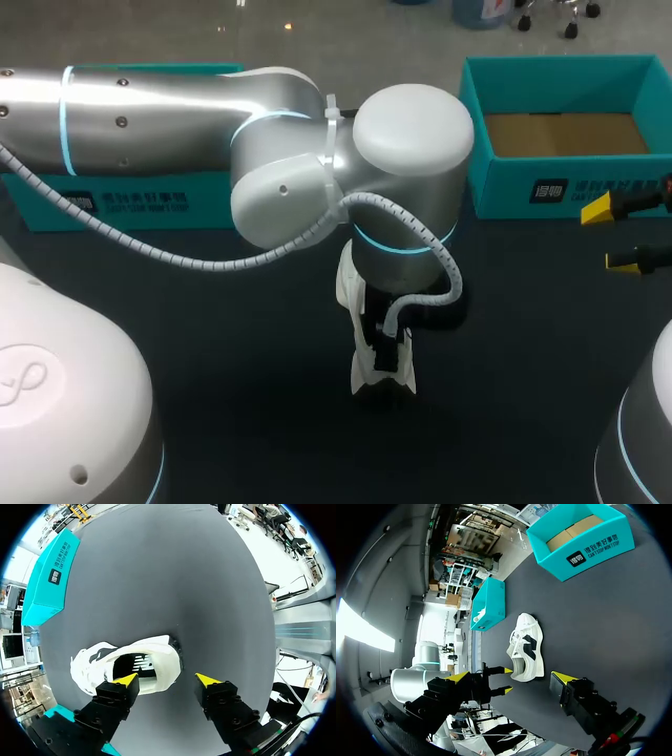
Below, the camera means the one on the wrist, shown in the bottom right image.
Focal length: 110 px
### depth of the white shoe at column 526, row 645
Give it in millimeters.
403mm

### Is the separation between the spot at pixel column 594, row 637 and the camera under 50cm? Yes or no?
yes

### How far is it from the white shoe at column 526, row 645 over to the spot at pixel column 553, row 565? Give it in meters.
0.297m

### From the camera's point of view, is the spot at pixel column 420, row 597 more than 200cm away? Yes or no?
yes

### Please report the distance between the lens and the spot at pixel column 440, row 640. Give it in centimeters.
394.8cm

